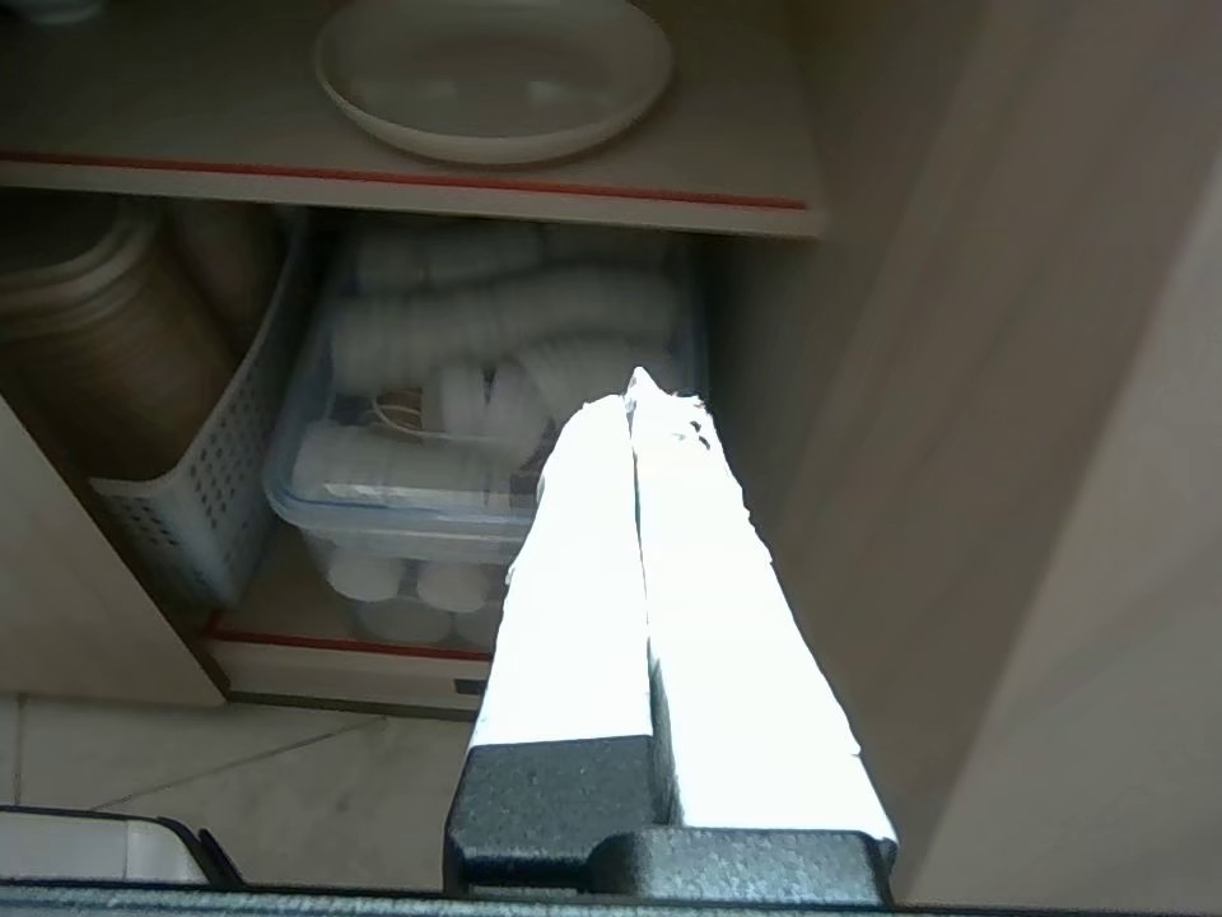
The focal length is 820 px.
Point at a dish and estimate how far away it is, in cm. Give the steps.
Pixel: (493, 78)
Opposite edges: (318, 83), (670, 83)
Size in the image = 670 − 318 = 352 px
True size ≈ 19.5 cm
Depth = focal length × true size ÷ size in the image = 820 × 19.5 ÷ 352 = 45.4 cm
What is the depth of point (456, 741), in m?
0.745
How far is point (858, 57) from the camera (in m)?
0.377
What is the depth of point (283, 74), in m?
0.485
